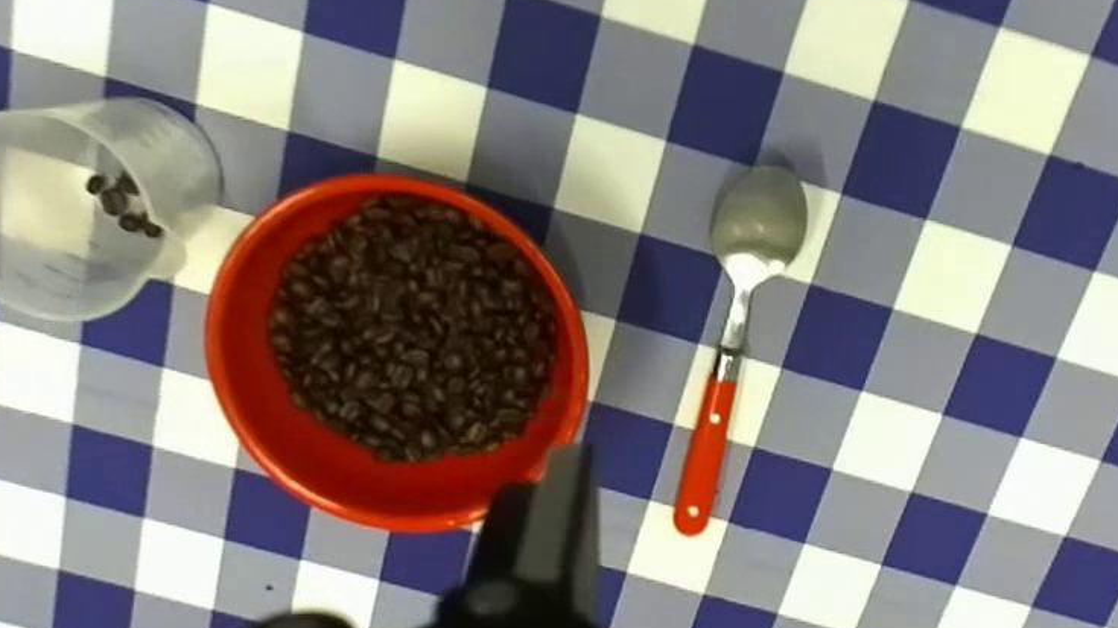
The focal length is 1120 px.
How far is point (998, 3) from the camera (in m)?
0.464
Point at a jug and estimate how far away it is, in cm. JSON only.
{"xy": [172, 154], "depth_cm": 47.0}
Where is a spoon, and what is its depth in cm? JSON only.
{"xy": [708, 443], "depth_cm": 53.3}
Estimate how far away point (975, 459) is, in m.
0.541
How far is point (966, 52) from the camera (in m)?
0.472
